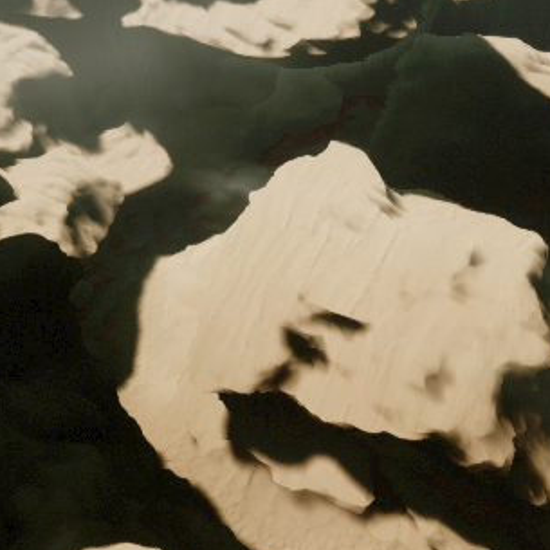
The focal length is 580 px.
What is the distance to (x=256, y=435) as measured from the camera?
26.9m

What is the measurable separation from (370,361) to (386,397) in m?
1.51

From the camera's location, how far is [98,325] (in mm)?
33064

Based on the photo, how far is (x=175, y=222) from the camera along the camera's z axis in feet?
138

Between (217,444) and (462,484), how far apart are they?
980 centimetres

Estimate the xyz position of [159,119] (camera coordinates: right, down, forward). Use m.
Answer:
(-9.25, -12.44, 43.98)

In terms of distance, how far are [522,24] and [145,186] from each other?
4708 cm

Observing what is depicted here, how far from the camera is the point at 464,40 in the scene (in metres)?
45.2

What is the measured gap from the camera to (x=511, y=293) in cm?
2736

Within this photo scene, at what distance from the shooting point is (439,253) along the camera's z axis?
92.0 ft

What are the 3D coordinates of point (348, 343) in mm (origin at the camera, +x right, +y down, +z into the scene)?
(2848, 2688, 25982)

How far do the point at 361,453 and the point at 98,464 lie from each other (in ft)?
40.6

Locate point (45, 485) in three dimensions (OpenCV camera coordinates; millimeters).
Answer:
(-6377, 5740, 15896)

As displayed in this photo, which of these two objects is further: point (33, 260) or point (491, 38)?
point (491, 38)

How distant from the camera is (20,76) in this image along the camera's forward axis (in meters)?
39.2

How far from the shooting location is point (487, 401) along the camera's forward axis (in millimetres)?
24870

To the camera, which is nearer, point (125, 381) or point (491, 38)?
point (125, 381)

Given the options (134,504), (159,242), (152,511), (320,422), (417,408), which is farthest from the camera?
(159,242)

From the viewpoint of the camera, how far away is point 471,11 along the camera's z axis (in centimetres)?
6344

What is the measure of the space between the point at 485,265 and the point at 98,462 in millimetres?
19086

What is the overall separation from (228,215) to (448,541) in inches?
1055

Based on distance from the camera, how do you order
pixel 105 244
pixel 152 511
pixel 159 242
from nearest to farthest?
pixel 152 511
pixel 105 244
pixel 159 242

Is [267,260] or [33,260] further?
[267,260]
